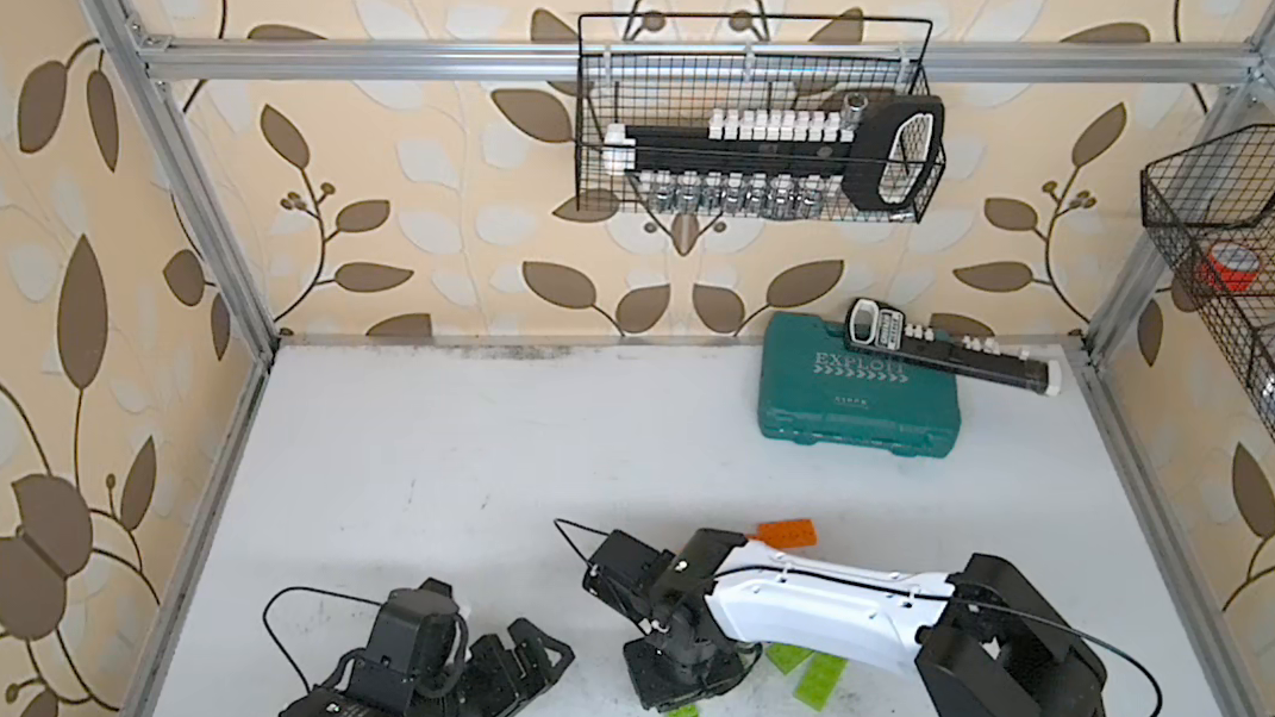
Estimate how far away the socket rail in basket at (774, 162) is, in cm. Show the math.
Actual size ≈ 10.4 cm
Opposite edges: (774, 111), (774, 214)
Size in the image = 214 - 111 = 103 px
Focal length ≈ 880 px
Depth = focal length * actual size / size in the image = 880 * 10.4 / 103 = 88.9 cm
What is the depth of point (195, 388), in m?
1.07
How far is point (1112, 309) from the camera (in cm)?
119.4
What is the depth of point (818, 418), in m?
1.08
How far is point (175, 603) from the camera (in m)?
1.03
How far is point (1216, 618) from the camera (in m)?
1.02
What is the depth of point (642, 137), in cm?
84.1
